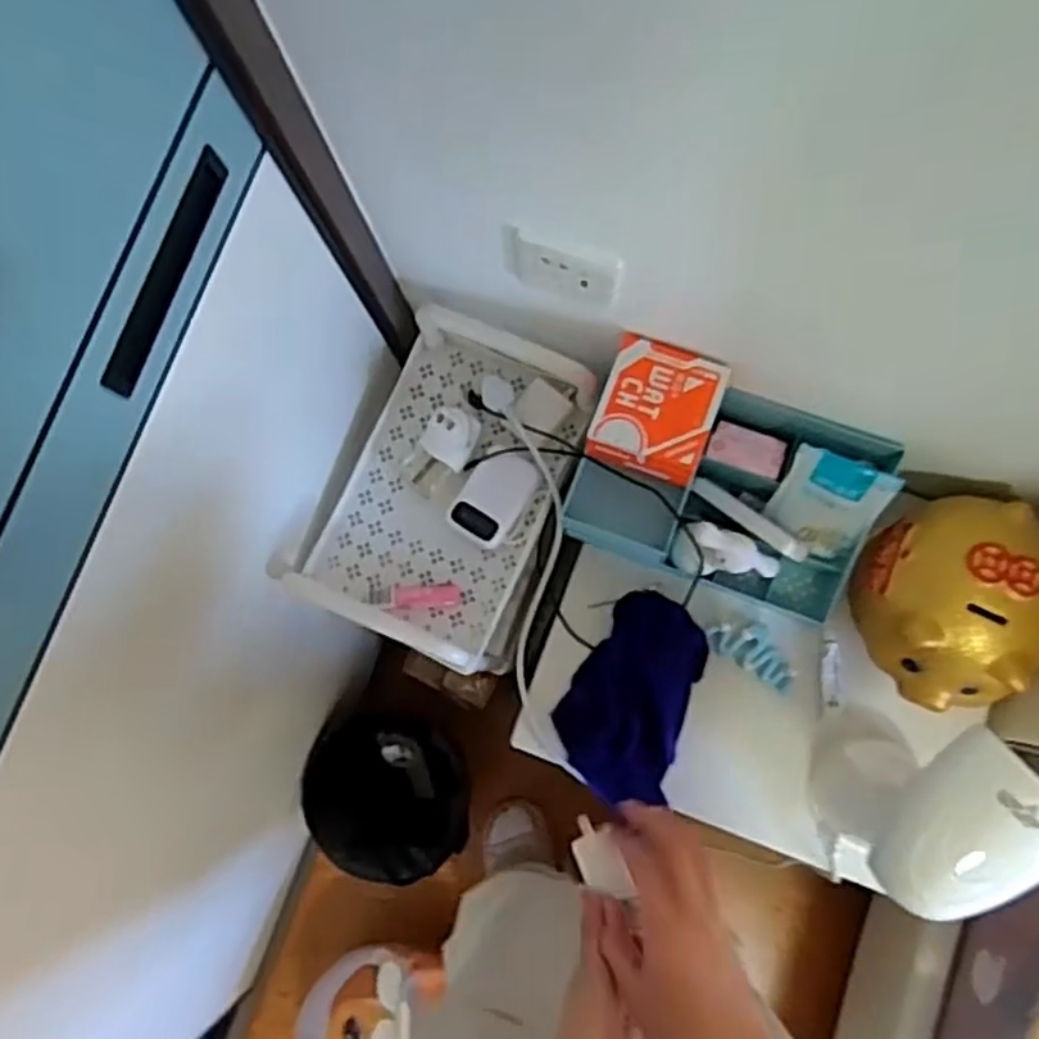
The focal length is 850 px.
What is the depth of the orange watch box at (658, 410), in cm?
79.8
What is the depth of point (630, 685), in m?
0.84
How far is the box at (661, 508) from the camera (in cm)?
87.6
